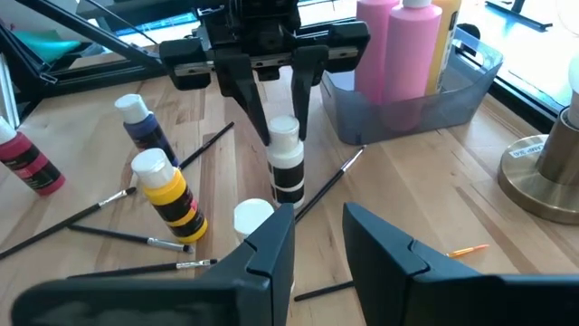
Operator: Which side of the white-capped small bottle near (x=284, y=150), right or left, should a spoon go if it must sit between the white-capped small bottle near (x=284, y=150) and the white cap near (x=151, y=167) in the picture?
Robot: left
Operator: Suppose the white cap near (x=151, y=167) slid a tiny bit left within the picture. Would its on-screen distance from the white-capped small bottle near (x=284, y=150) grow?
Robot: yes
